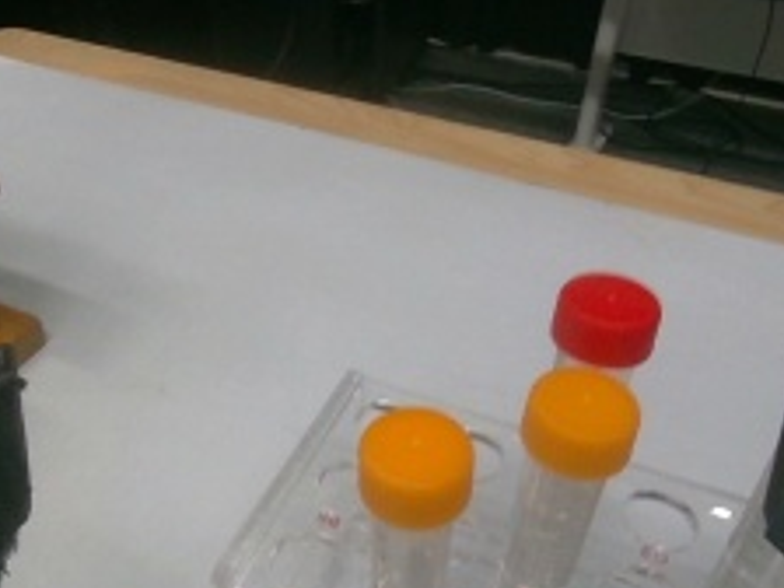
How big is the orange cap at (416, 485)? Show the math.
Real span ~ 2.1 cm
Edge pixels: (416, 411), (416, 526)
Span in pixels = 526 - 411 = 115 px
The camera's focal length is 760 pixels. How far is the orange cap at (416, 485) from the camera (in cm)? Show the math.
Depth = focal length * real span / span in pixels = 760 * 2.1 / 115 = 13.9 cm
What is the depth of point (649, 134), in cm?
185.9
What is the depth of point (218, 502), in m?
0.276
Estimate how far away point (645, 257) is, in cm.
38.9
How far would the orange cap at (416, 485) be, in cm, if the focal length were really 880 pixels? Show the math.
Depth = focal length * real span / span in pixels = 880 * 2.1 / 115 = 16.1 cm
